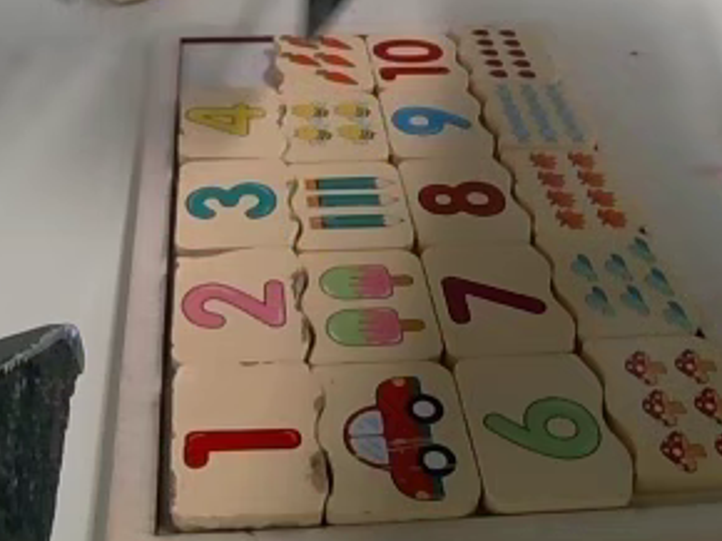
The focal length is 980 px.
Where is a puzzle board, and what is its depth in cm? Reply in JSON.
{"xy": [414, 355], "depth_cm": 19.9}
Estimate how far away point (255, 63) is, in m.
0.29
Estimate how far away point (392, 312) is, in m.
0.21
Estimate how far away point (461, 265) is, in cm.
22.1
